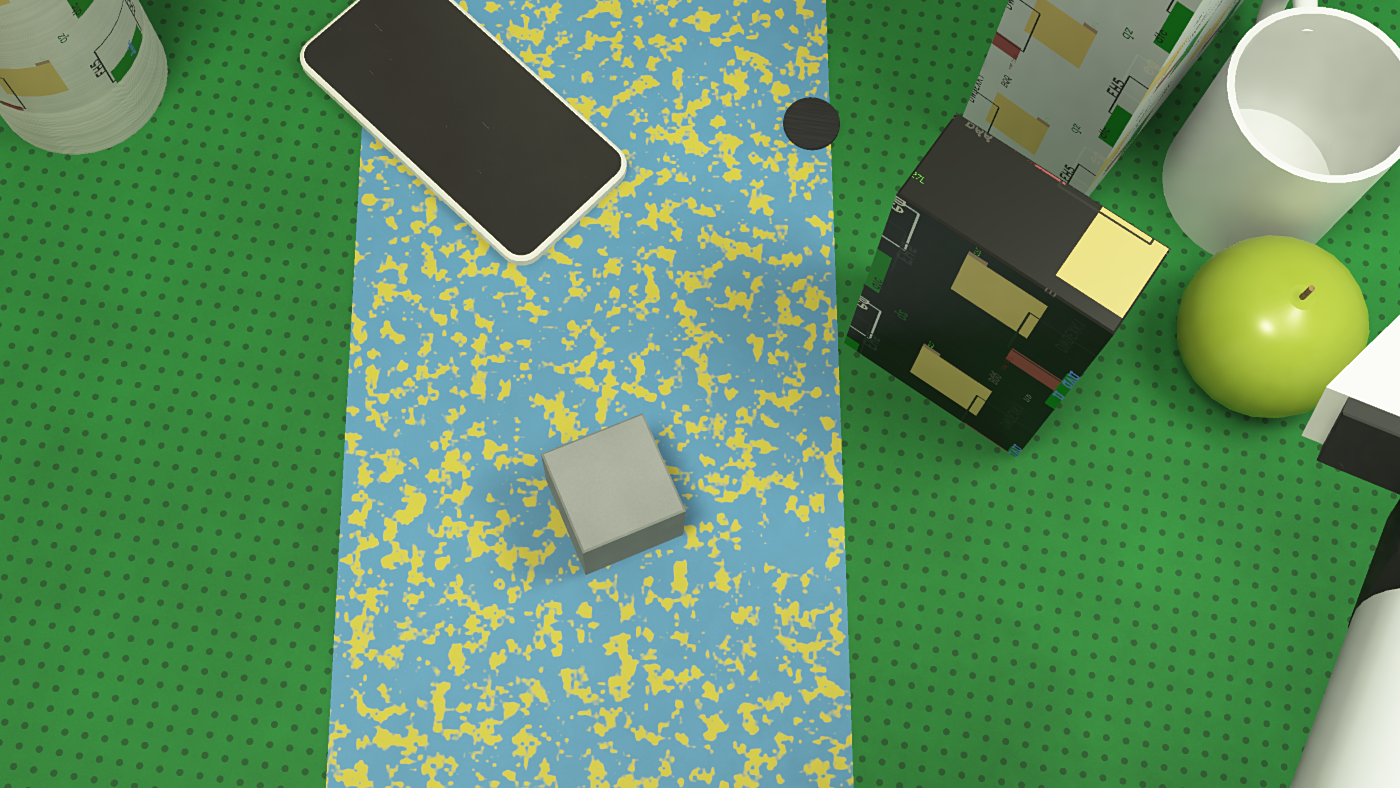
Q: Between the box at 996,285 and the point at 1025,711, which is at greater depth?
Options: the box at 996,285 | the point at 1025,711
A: the point at 1025,711
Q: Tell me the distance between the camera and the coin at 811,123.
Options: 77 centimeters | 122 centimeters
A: 77 centimeters
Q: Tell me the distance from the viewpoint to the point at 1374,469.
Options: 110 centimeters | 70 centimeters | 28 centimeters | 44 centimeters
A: 44 centimeters
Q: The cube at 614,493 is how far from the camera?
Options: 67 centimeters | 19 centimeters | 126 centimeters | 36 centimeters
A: 67 centimeters
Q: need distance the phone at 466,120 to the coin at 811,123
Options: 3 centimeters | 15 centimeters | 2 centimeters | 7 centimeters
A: 15 centimeters
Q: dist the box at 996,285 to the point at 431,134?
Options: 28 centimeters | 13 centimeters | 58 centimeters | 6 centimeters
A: 28 centimeters
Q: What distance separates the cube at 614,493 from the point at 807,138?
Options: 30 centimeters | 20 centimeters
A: 20 centimeters
